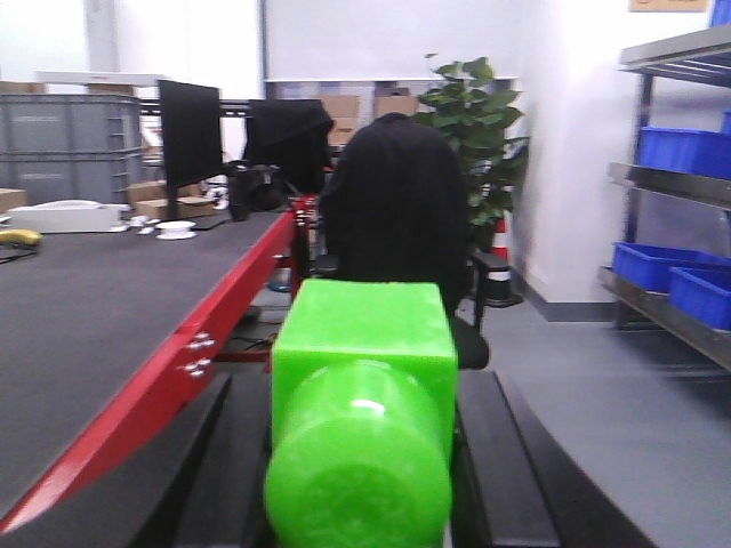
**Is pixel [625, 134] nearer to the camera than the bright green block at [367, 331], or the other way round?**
The bright green block at [367, 331].

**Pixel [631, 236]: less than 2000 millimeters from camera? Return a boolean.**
False

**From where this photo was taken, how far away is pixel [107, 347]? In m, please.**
Approximately 0.829 meters.

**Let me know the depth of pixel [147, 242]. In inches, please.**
Approximately 58.1 inches.

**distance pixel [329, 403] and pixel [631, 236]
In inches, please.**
Approximately 141.4 inches.

